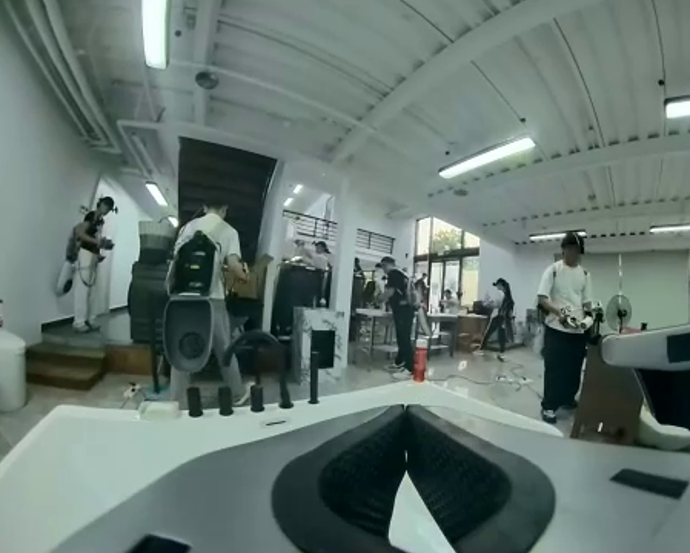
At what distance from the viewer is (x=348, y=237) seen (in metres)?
3.41

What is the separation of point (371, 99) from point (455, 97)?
2.897 feet

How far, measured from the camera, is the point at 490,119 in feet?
6.54

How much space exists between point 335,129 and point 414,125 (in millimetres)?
998

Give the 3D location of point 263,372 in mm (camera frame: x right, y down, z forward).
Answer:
(-1046, 1165, 2792)

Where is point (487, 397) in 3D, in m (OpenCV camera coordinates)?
(1.635, 1.450, 2.194)

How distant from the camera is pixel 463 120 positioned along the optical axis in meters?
2.16

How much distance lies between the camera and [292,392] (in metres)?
2.33

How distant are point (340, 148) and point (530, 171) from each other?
8.882 feet

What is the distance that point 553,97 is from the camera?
1364mm

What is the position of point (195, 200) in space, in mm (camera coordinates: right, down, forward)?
(-2411, -1205, 3532)

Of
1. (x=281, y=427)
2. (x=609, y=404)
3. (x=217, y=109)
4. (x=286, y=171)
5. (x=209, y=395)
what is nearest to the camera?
(x=281, y=427)

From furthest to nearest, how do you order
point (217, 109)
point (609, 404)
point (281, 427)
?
1. point (217, 109)
2. point (609, 404)
3. point (281, 427)

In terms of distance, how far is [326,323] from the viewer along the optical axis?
8.835 feet

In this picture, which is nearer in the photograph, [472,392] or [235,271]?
[235,271]

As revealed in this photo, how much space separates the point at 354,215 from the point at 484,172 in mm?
2150

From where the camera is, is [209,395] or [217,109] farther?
[217,109]

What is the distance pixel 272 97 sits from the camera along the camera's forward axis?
231.8 cm

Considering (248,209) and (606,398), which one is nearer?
(606,398)

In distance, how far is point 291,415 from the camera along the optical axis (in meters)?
0.80

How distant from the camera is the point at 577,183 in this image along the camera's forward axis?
2418mm

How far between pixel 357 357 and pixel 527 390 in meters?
2.67

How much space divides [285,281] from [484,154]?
298.3 cm
